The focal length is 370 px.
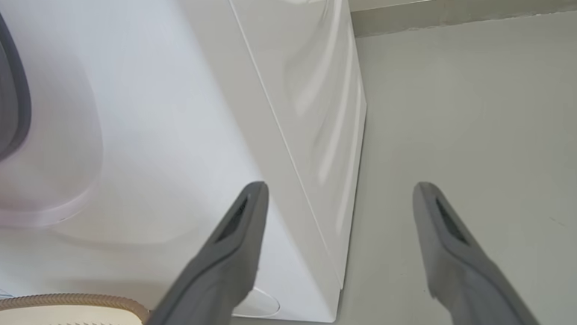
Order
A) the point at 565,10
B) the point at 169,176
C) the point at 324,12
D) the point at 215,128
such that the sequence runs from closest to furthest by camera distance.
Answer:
the point at 215,128 < the point at 169,176 < the point at 324,12 < the point at 565,10

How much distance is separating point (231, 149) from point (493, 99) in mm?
585

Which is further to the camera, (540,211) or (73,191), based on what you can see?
(540,211)

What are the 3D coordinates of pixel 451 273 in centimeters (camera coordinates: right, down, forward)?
(3.4, 2.3, 7.5)

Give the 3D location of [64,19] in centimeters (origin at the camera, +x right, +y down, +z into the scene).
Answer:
(-12.7, -8.1, 21.4)

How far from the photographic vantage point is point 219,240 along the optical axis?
0.085m

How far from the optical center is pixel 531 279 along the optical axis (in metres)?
0.414

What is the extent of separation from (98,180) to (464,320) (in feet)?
0.995

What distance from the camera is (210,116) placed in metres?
0.226

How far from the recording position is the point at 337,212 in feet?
1.500

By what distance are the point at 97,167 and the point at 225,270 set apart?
266mm

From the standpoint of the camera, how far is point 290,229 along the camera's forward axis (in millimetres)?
311

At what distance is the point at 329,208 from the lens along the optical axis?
42.3cm

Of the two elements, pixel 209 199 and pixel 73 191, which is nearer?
pixel 209 199

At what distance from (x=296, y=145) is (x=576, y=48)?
70.0cm

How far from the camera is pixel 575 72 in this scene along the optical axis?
622 mm

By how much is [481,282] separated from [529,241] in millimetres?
470

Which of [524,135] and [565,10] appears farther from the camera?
[565,10]

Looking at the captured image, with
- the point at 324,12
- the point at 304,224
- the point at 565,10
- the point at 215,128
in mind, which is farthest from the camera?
the point at 565,10

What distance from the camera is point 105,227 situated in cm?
36.4

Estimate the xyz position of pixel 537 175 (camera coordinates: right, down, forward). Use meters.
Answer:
(0.368, 0.022, 0.505)

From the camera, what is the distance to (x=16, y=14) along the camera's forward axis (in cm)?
22.6

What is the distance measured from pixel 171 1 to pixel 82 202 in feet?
0.783
